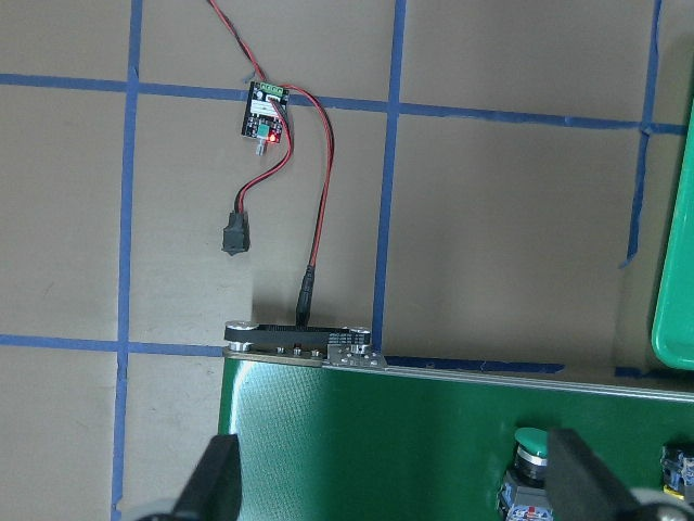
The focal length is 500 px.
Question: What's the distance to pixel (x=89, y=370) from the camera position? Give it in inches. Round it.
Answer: 19 in

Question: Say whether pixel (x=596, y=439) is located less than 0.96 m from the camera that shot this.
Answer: yes

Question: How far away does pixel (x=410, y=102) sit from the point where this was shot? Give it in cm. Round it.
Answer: 47 cm

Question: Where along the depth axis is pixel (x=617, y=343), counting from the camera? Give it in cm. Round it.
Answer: 50 cm

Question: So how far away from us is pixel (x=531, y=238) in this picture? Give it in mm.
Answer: 487 mm

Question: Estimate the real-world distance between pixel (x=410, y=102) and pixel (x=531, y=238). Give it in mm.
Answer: 175 mm

